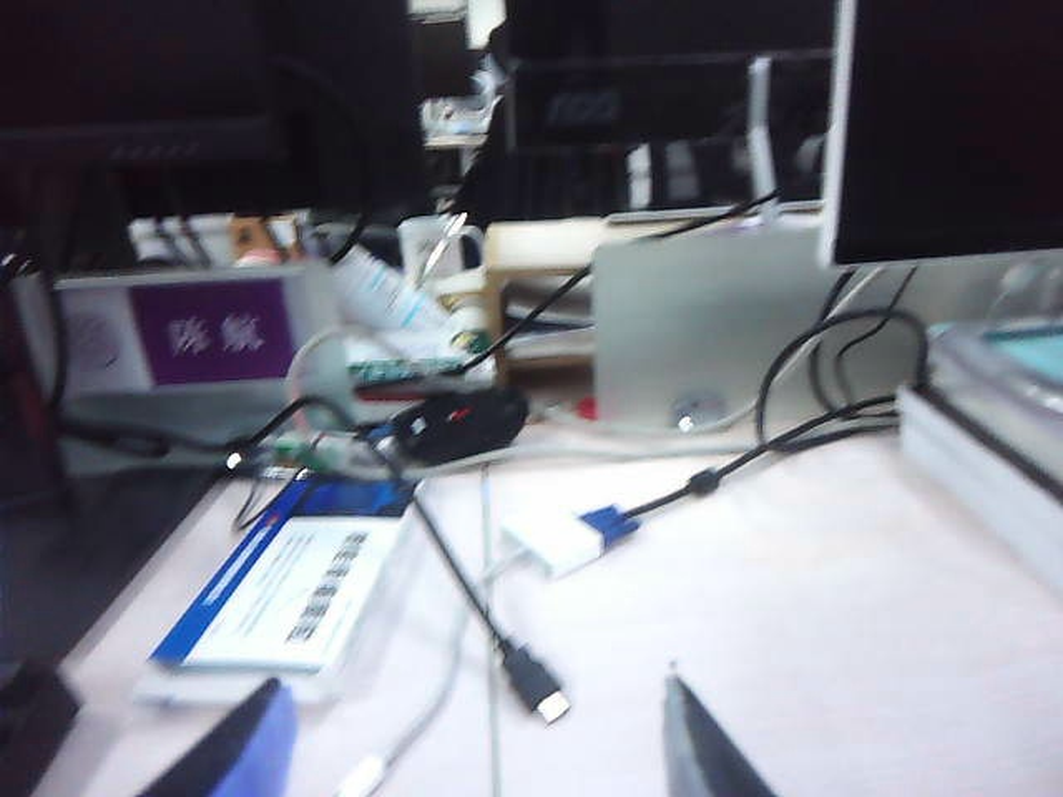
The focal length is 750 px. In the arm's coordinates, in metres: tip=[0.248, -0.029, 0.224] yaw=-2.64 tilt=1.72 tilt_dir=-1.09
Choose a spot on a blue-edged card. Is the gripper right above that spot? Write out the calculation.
Blue-edged card: pixel (291, 591)
Spot straight below the gripper: below the image
Gap right in the image ≈ -0.145 m
Gap up in the image ≈ 0.276 m
Image right, in the arm's axes = (cos(yaw), sin(yaw)) = (cos(-2.64), sin(-2.64)) = (-0.877, -0.481)
Image up, in the arm's axes = (-sin(yaw), cos(yaw)) = (0.481, -0.877)
Move = gap right × image right + gap up × image up = -0.145 × (-0.877, -0.481) + 0.276 × (0.481, -0.877) = (0.260, -0.172) m
Target = tip + move = (0.248, -0.029) + (0.260, -0.172) = (0.508, -0.201) m
Length of the move = √(0.260² + (-0.172)²) = 0.312 m
Lined up (within 0.02 m)? 0.312 ≥ 0.02, so no
